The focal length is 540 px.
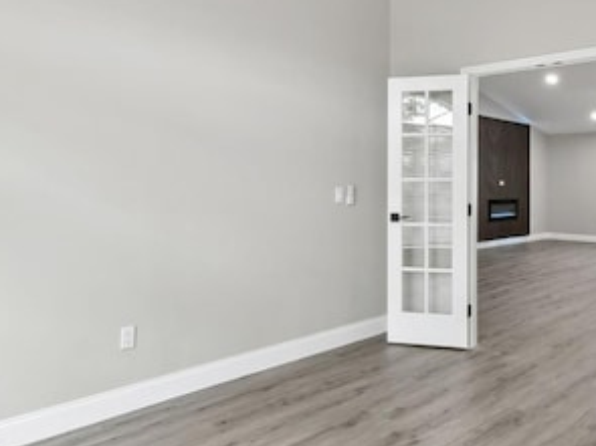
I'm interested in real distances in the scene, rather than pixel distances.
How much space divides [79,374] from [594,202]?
1102cm

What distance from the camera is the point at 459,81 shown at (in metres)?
4.03

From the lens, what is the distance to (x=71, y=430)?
311 cm

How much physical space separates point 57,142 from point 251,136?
1209 millimetres

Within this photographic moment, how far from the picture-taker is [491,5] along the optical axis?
154 inches

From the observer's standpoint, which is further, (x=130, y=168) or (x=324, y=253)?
(x=324, y=253)

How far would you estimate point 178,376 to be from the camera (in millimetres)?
3503

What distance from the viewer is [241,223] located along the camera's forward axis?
148 inches

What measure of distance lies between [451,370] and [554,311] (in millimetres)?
2084

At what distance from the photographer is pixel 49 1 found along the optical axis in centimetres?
294

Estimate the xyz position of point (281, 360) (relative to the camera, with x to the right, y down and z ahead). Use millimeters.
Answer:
(-81, 965, 3964)

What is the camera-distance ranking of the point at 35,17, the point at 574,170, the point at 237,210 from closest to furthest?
the point at 35,17
the point at 237,210
the point at 574,170

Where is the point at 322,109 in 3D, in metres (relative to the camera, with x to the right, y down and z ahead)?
(0.21, -0.88, 4.16)

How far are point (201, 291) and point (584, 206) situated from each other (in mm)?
10358

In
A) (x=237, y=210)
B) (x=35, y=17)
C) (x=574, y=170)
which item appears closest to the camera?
(x=35, y=17)

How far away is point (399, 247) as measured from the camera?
4.39 m

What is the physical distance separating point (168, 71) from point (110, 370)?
1.75m

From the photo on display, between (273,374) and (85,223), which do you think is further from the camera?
(273,374)

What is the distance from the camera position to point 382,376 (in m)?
3.64

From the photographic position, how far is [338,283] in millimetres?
4331

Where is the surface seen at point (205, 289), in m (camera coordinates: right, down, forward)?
(-0.56, 0.41, 3.60)

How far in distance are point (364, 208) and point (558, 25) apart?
2.05 metres

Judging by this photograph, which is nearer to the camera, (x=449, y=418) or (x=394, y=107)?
(x=449, y=418)
